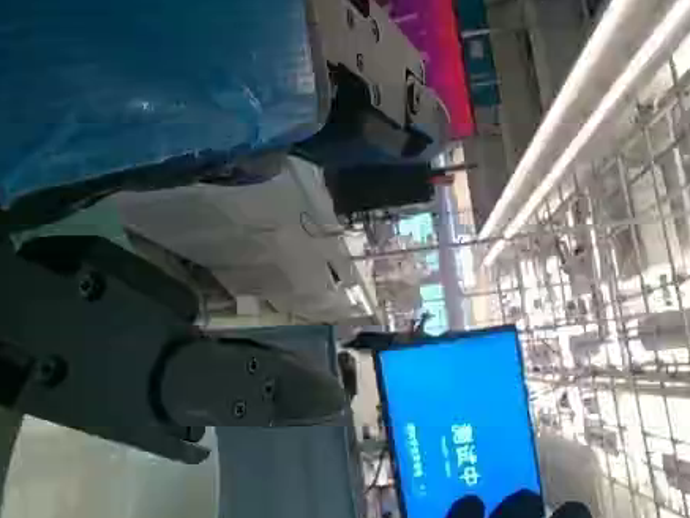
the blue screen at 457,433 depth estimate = 144 cm
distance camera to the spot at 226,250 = 271 cm
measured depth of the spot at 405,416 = 147 cm
